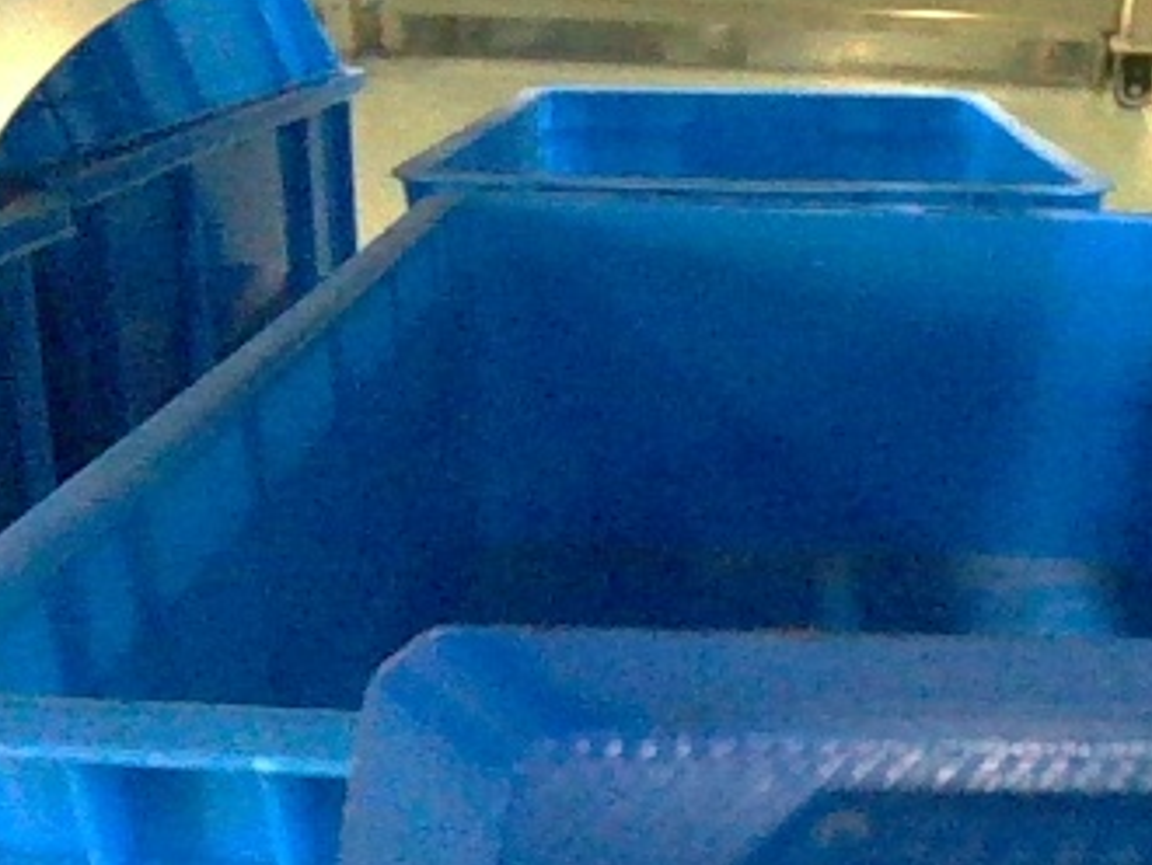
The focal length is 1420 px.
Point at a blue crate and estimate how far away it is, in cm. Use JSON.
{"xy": [574, 144], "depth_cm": 98.3}
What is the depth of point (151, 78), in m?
0.67
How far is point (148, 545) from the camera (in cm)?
26.9
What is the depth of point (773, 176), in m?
0.99
